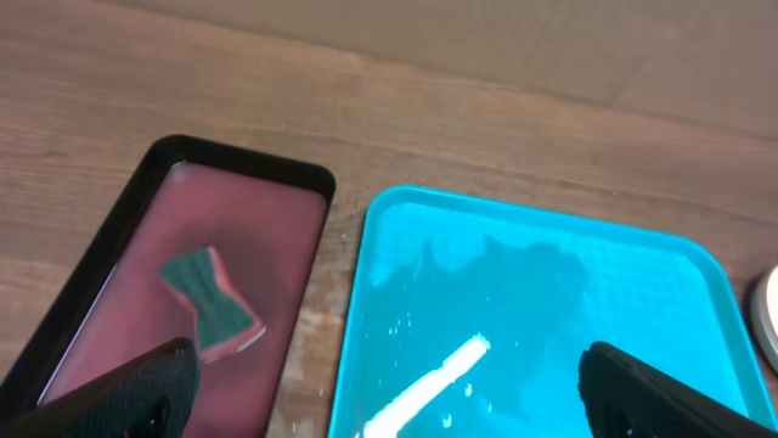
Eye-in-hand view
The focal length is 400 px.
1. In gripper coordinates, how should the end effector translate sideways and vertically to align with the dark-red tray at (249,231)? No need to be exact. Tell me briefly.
You'd move 141 millimetres to the left and 112 millimetres down.
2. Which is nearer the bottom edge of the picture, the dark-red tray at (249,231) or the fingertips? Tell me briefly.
The fingertips are nearer the bottom of the picture than the dark-red tray at (249,231).
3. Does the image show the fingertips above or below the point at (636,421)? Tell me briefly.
The fingertips appear above the point at (636,421) in the image.
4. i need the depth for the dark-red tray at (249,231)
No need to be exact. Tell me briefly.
Its depth is about 396 millimetres.
